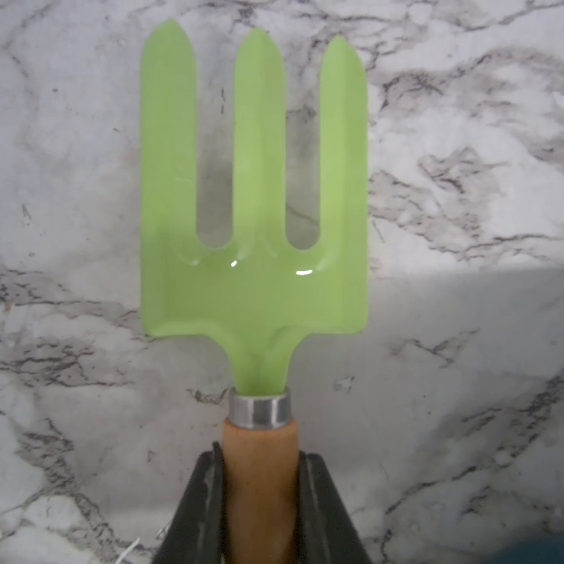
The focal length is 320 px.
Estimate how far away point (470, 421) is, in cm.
11.5
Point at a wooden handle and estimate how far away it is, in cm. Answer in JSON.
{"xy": [258, 453], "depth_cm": 7.7}
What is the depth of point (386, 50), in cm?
12.8
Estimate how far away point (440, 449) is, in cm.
11.4
